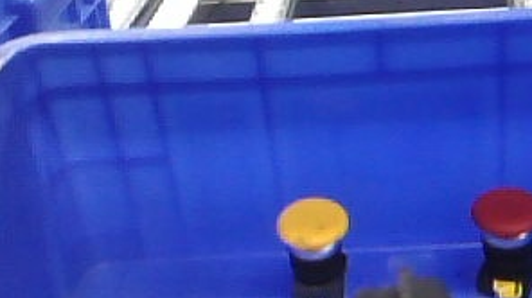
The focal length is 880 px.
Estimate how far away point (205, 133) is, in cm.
53.2
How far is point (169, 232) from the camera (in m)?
0.567
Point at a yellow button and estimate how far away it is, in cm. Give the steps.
Pixel: (313, 223)
Edge pixels: (277, 224), (347, 224)
Span in the image = 347 - 277 = 70 px
Actual span ≈ 3.8 cm
Distance = focal length · actual span / span in the image = 880 · 3.8 / 70 = 47.8 cm
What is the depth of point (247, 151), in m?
0.537
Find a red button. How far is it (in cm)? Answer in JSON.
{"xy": [509, 210], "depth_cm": 47.7}
